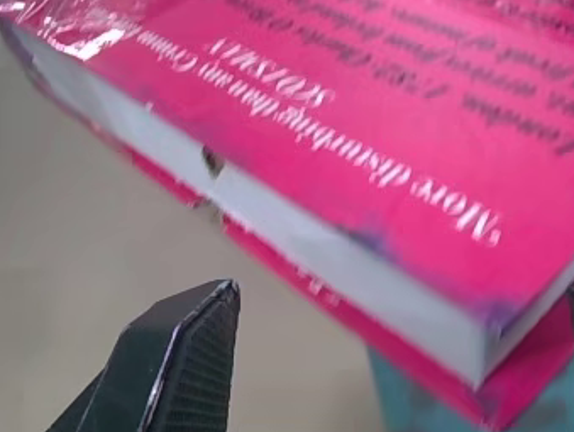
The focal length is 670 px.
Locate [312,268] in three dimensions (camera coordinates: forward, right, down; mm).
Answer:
(127, 5, 10)

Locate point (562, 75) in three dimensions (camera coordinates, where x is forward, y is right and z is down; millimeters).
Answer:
(117, 50, -25)

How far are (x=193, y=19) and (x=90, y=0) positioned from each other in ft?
0.115

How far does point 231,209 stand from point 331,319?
0.036 metres

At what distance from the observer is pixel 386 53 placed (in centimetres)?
13.2

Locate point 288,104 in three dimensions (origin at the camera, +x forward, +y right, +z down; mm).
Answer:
(128, 0, -21)

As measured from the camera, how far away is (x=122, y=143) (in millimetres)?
180

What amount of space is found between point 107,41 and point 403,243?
0.096 m

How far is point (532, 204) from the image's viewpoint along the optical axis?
3.83 inches

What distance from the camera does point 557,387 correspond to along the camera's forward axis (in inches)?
4.96

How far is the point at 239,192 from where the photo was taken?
0.431ft

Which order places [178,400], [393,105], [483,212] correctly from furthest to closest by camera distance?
[393,105], [483,212], [178,400]

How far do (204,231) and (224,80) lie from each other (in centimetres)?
6.2

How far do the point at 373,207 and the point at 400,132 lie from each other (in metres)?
0.018

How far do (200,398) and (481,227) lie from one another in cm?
4.6

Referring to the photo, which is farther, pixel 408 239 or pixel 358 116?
pixel 358 116

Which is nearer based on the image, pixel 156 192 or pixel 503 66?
pixel 503 66

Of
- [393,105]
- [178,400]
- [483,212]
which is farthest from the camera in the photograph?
[393,105]

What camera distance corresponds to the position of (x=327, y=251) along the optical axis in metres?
0.114

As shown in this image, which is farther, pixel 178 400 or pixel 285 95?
pixel 285 95

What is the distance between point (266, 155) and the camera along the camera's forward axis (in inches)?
4.71

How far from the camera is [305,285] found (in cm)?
13.5

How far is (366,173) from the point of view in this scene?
0.110 m
